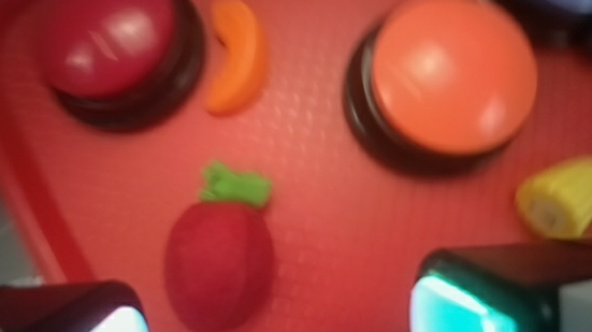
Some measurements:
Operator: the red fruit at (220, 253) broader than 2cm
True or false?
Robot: true
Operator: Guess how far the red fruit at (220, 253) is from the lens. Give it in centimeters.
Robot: It's 13cm away.
